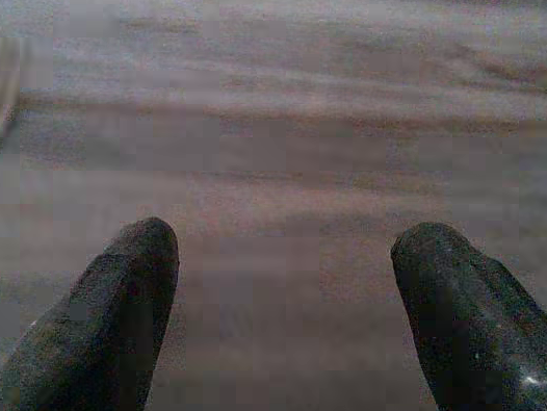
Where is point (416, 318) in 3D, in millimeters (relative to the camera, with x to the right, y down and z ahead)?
(31, 25, 92)

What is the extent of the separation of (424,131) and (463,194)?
35 millimetres

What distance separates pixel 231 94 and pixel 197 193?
0.06 m

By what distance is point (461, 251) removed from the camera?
8.2cm

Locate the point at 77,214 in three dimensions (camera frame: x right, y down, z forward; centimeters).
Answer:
(-5.9, 0.3, 12.3)

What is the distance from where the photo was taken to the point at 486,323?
2.57 inches

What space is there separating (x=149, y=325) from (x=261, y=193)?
0.230 ft

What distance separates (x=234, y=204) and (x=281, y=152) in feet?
0.10

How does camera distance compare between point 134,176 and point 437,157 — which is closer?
point 134,176

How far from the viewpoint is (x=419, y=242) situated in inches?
3.63

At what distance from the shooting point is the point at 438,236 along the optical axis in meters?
0.09

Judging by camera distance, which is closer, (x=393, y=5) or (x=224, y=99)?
(x=224, y=99)

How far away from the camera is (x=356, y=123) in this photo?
0.17m

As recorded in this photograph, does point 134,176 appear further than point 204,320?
Yes

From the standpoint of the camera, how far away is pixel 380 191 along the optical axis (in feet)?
0.48

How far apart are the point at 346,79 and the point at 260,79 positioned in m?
0.04

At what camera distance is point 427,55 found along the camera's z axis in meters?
0.22

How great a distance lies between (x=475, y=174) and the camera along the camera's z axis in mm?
159

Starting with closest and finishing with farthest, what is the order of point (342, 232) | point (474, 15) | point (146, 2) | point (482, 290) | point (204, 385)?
point (482, 290) → point (204, 385) → point (342, 232) → point (146, 2) → point (474, 15)

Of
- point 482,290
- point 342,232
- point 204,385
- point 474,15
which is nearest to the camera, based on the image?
point 482,290

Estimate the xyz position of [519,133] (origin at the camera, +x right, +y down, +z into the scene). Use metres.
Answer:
(0.103, -0.030, 0.180)

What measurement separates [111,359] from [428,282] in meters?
0.06

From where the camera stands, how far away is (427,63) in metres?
0.21
